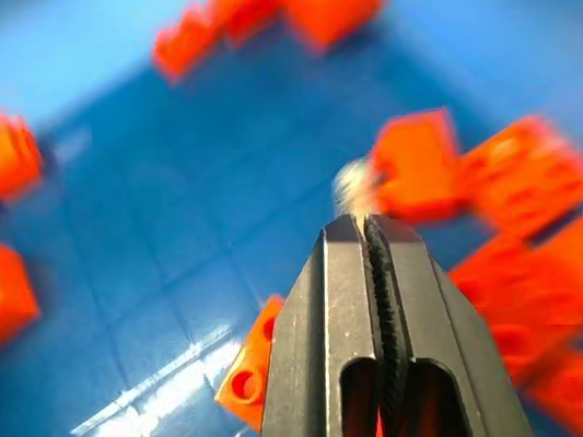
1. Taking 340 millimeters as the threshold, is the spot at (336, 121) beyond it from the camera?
no
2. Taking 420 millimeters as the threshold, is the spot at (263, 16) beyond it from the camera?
no
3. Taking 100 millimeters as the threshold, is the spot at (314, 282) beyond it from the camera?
no
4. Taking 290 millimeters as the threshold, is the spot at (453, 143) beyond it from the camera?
no
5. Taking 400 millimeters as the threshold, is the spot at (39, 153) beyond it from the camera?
no
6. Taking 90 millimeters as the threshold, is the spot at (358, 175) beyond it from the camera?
yes
